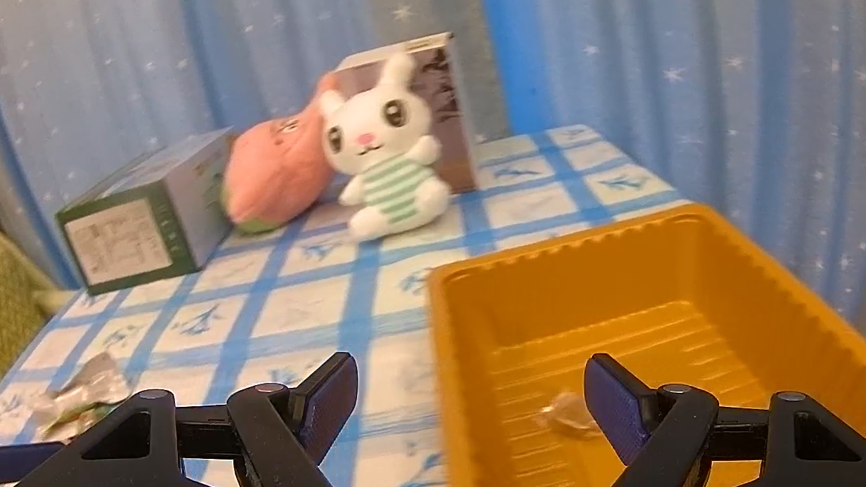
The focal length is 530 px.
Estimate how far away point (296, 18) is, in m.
0.808
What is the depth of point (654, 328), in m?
0.356
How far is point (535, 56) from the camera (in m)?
0.786
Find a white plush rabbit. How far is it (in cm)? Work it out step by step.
Location: (376, 133)
Edges: (364, 92), (408, 229)
Apparent span = √((408 - 364)² + (229 - 92)²) = 144 px
True span ≈ 15.3 cm
Distance from the camera = focal length × true span / apparent span = 530 × 15.3 / 144 = 56.3 cm
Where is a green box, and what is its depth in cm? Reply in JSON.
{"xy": [150, 222], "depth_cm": 55.8}
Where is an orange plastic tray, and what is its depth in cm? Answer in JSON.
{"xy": [673, 291], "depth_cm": 37.3}
